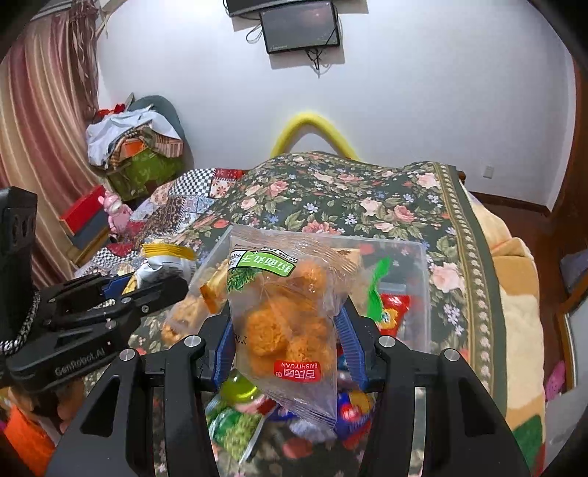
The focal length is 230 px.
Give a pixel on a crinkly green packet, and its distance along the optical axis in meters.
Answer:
(235,426), 0.154 meters

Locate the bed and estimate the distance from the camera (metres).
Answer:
(368,195), 0.465 metres

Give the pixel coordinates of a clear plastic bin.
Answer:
(419, 294)

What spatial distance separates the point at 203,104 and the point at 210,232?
1.300 meters

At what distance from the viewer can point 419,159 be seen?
1.185m

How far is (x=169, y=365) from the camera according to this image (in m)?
0.061

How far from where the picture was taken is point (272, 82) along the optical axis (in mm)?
1076

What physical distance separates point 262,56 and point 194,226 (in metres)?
1.145

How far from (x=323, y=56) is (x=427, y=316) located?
1309 millimetres

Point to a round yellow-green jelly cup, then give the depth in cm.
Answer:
(239, 389), 19.1 cm

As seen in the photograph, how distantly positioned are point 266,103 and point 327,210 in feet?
3.692

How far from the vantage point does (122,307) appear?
0.097m

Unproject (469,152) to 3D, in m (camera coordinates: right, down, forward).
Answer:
(1.163, -0.581, 1.019)

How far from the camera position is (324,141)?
1276 mm

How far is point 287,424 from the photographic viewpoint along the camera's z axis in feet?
0.467

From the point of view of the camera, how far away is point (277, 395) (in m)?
0.098

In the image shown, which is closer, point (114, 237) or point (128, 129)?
point (114, 237)

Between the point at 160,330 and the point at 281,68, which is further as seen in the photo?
the point at 281,68

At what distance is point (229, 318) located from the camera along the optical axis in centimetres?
9.4

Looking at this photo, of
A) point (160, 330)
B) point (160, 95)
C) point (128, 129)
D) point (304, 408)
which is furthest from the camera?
point (160, 95)

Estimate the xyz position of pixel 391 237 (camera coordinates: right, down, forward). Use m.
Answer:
(0.163, -0.009, 0.331)
